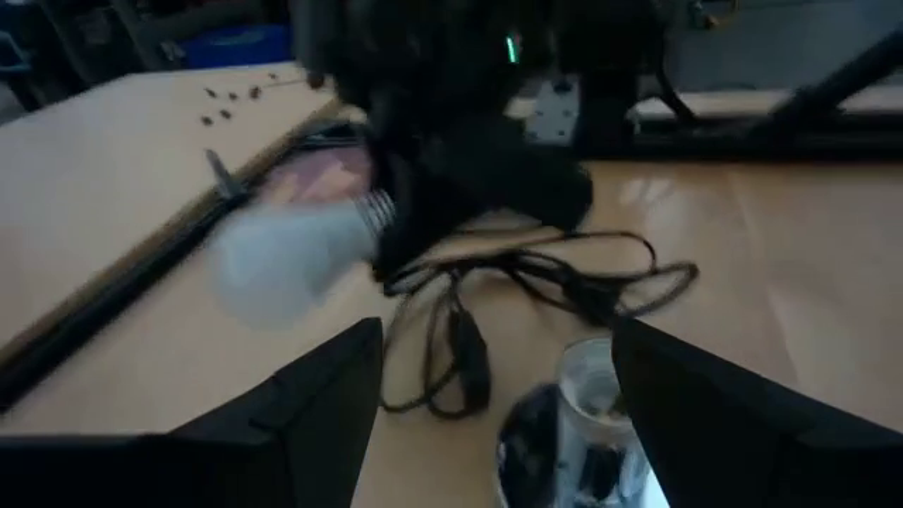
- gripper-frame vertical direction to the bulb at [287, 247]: down
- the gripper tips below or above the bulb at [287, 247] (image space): below
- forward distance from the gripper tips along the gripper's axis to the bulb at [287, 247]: 12.6 centimetres
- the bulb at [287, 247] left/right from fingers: 9.7 centimetres left
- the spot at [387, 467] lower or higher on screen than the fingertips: lower
